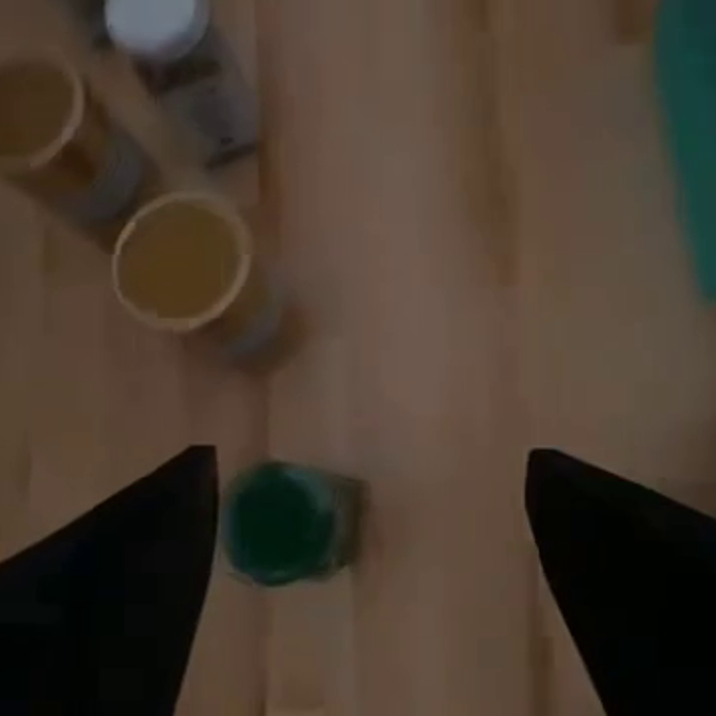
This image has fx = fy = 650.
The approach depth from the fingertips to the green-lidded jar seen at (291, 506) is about 10.2 cm.
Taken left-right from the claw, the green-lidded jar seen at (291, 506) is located 2.2 cm left.
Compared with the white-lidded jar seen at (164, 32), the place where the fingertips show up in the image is lower.
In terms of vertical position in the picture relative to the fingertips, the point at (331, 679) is further down.
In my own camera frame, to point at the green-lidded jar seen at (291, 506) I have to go down.
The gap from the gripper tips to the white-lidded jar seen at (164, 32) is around 24.6 cm.
